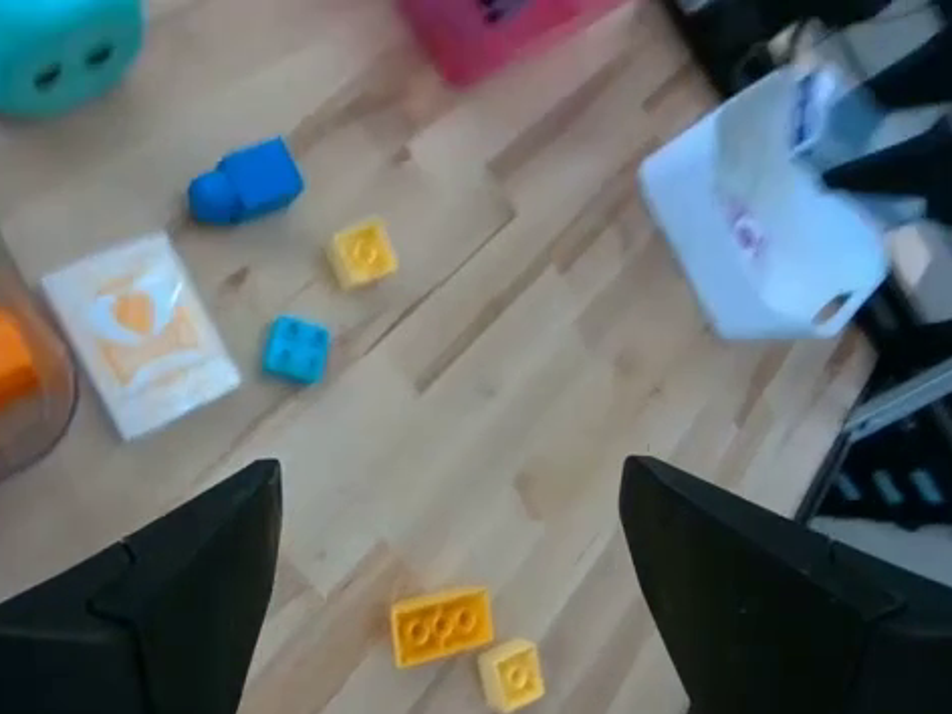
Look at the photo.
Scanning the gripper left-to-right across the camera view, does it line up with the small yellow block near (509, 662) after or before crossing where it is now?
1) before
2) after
2
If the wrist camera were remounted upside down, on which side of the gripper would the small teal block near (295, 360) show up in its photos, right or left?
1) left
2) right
2
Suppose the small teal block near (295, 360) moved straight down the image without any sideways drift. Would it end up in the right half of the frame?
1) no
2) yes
1
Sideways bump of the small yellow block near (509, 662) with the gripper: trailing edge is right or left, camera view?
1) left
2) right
1
